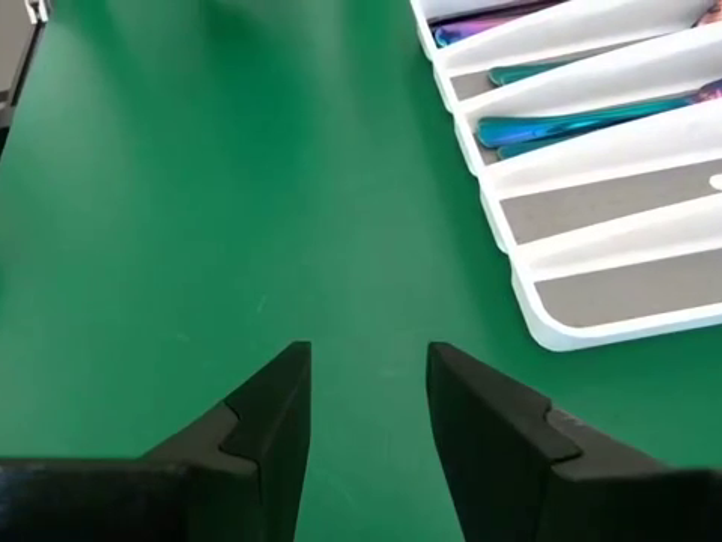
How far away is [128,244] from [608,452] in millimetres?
310

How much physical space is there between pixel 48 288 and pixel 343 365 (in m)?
0.20

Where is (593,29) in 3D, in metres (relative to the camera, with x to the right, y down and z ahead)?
(0.165, -0.173, 0.360)

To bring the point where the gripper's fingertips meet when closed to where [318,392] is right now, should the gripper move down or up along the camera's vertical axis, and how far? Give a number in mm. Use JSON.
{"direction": "down", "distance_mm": 44}

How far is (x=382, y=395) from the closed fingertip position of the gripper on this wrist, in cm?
14.6

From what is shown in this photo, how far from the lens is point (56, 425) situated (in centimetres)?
24.9

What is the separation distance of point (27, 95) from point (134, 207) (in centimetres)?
18.8

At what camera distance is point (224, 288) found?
0.29 m

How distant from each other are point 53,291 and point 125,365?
80mm

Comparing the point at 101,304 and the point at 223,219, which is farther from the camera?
the point at 223,219

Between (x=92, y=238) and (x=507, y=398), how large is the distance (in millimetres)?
315

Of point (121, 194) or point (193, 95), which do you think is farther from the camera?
point (193, 95)

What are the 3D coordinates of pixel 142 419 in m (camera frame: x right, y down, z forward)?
(-0.116, 0.078, 0.248)

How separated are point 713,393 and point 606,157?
14.0 centimetres

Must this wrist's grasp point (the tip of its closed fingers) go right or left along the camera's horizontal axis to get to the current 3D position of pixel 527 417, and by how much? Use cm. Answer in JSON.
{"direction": "right", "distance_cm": 2.2}

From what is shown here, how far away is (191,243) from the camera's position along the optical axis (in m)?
0.31

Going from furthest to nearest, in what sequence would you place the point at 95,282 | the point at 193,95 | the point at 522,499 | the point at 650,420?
the point at 193,95, the point at 95,282, the point at 650,420, the point at 522,499

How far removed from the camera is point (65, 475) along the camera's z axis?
0.03m

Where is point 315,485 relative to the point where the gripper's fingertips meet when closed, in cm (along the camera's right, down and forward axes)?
(-2.4, 8.2, 11.8)

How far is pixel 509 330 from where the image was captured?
0.26 m

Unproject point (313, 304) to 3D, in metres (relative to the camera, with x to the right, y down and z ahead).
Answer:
(-0.028, 0.019, 0.278)

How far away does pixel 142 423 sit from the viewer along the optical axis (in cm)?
24.7

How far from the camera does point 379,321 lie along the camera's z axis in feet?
0.89

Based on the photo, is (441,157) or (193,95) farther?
(193,95)

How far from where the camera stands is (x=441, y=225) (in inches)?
11.80

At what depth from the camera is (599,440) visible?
67mm

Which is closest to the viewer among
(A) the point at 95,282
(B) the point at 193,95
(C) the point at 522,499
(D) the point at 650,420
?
(C) the point at 522,499
